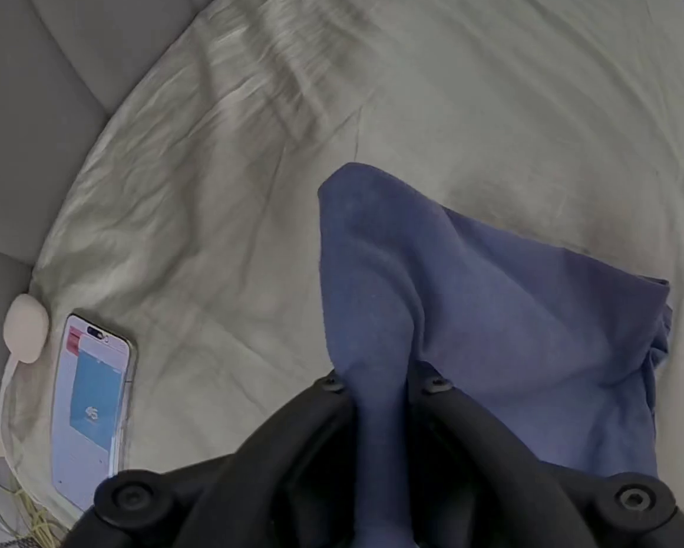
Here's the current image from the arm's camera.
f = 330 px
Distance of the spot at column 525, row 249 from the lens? Roughly 165mm from the viewpoint.
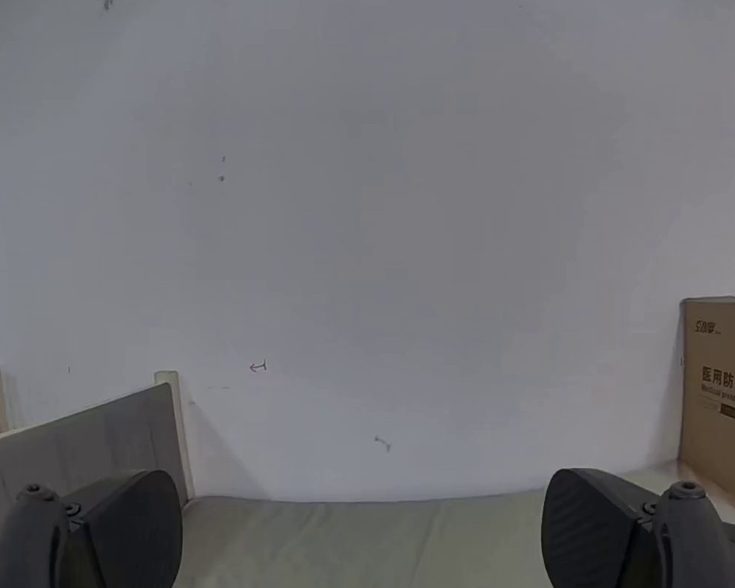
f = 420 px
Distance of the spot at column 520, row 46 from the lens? Roughly 1067mm from the viewpoint.
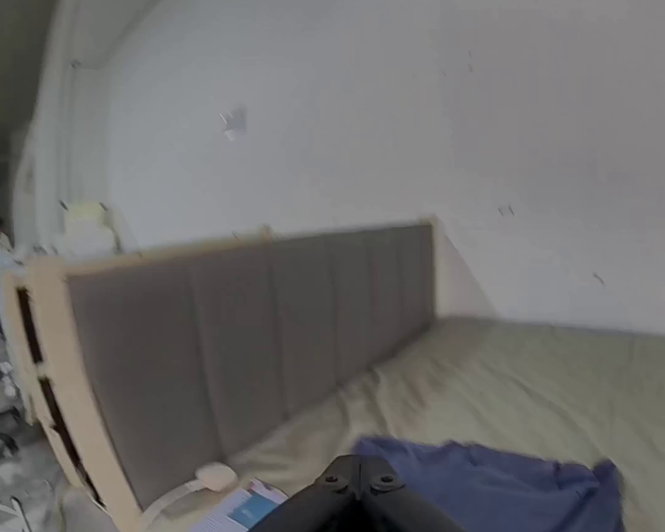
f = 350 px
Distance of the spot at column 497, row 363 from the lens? Roughly 779mm from the viewpoint.
